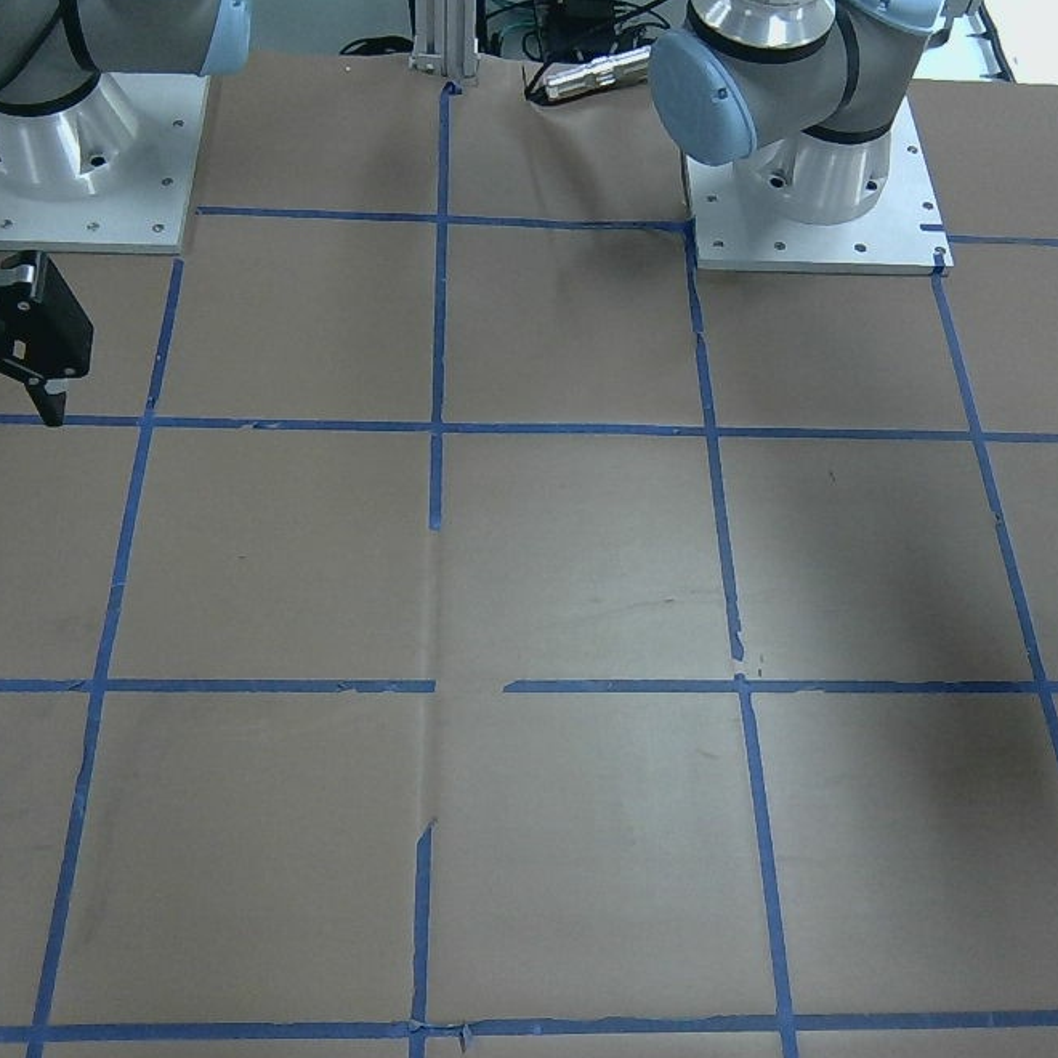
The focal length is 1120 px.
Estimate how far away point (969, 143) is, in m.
1.176
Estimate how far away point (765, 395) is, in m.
1.004
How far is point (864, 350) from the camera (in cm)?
103.9
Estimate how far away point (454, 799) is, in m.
0.810
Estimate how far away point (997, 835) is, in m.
0.818
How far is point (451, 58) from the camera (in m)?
1.172
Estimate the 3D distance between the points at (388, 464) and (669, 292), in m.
0.323
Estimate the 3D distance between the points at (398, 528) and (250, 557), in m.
0.121
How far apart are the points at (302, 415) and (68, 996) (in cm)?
48.0
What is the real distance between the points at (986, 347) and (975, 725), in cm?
37.9
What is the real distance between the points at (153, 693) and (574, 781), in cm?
32.3
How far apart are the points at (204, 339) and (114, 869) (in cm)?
46.5
